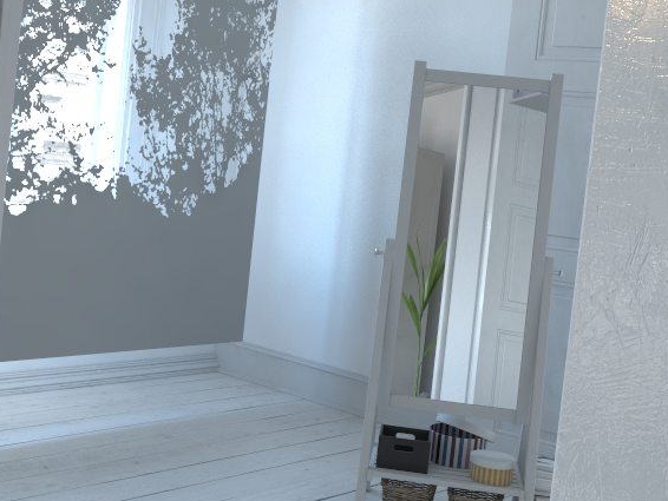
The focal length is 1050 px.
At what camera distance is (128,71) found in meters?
4.73

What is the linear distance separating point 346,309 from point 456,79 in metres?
1.68

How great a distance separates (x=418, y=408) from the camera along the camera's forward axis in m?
3.42

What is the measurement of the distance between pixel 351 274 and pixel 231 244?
0.58 meters

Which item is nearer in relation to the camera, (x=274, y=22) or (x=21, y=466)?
(x=21, y=466)

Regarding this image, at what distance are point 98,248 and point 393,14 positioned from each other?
5.54ft

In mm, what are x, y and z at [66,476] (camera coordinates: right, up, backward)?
(-886, -749, -3502)

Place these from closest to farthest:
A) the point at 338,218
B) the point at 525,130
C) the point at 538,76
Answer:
1. the point at 525,130
2. the point at 538,76
3. the point at 338,218

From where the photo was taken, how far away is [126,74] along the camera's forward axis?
473cm

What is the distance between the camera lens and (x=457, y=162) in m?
3.43

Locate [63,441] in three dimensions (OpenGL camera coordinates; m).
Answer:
(-1.00, -0.70, -3.89)

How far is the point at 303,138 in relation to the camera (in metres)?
5.03

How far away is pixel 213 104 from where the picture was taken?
4461 mm

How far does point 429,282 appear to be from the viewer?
3.43 metres

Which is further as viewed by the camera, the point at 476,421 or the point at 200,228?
the point at 200,228

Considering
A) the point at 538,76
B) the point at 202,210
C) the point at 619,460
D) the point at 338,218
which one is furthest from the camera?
the point at 338,218

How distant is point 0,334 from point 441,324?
64.2 inches

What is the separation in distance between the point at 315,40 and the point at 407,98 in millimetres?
643

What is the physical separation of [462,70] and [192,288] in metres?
1.49

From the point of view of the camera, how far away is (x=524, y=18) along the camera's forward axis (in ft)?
13.2

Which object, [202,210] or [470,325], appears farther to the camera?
[202,210]

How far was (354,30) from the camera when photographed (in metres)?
4.82

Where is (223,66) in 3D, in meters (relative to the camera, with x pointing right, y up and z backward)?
(-0.48, 0.79, -4.48)
